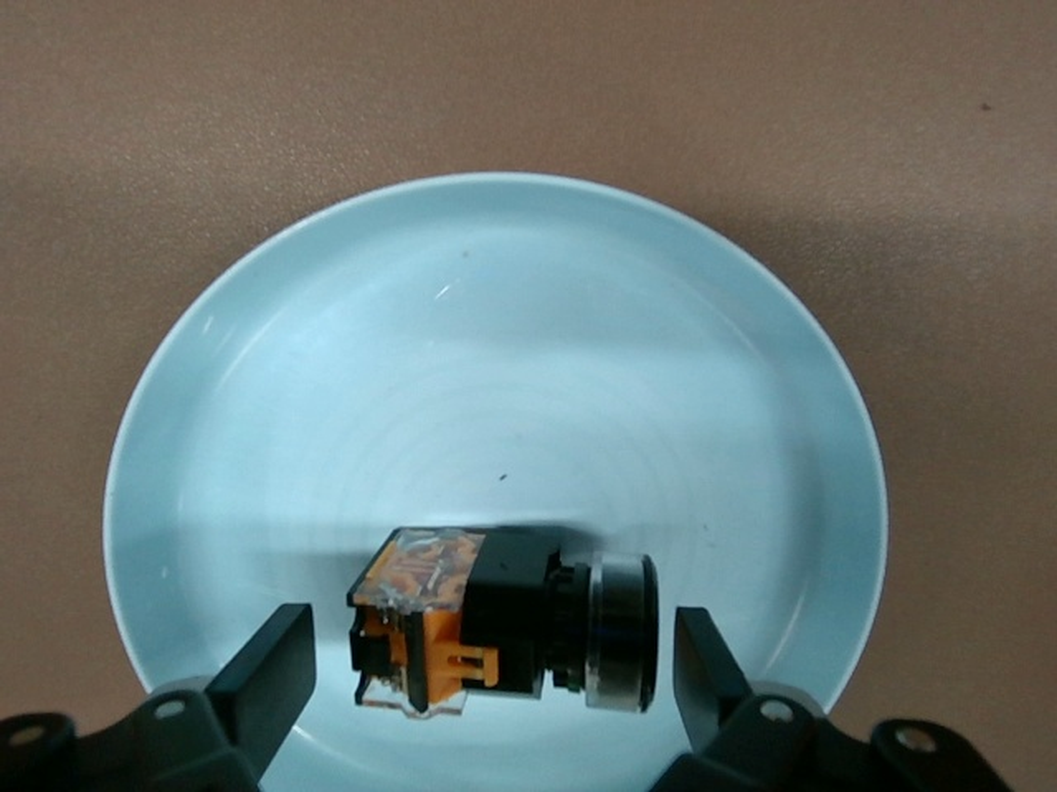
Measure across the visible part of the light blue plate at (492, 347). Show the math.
Physical span ≈ 17.7 cm
Edge pixels: (108, 482), (882, 482)
Span in pixels = 882 − 108 = 774 px
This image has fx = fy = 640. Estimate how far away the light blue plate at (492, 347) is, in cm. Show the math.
Depth = focal length × physical span ÷ span in pixels = 640 × 17.7 ÷ 774 = 14.6 cm
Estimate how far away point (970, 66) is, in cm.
14.7
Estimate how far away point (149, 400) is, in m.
0.140
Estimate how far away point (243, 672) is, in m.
0.120
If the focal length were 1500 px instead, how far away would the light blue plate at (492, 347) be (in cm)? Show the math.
Depth = focal length × physical span ÷ span in pixels = 1500 × 17.7 ÷ 774 = 34.3 cm
